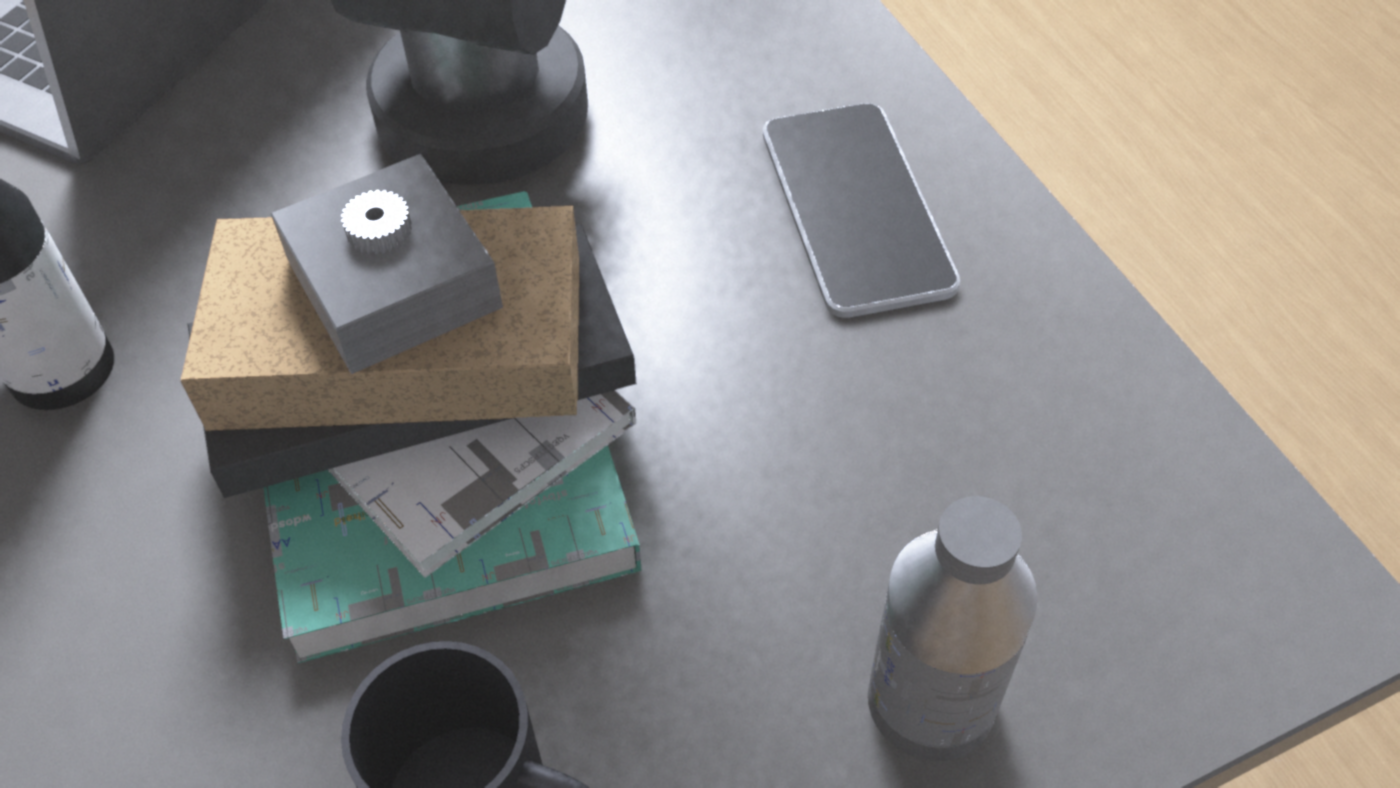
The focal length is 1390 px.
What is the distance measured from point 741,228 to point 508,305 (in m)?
0.207

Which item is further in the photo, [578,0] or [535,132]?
[578,0]

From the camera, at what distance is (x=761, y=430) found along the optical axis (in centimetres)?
71.4

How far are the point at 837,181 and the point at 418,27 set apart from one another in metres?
0.250

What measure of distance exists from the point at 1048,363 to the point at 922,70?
9.39 inches

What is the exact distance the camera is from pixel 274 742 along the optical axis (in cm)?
61.6

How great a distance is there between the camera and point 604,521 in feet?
2.141

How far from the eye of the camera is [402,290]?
23.47 inches

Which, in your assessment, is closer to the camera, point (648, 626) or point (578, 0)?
point (648, 626)

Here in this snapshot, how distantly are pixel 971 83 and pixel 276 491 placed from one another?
1.748m

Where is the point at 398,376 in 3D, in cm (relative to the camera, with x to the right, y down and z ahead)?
(-13.3, -0.8, 61.3)

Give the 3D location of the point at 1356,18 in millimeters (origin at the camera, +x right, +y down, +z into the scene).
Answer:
(1079, -617, 2287)

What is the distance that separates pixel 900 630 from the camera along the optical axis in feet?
1.772

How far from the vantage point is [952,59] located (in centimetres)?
223.8

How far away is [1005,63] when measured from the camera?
2231 millimetres

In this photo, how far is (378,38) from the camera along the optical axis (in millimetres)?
902

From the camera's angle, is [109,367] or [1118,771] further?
[109,367]
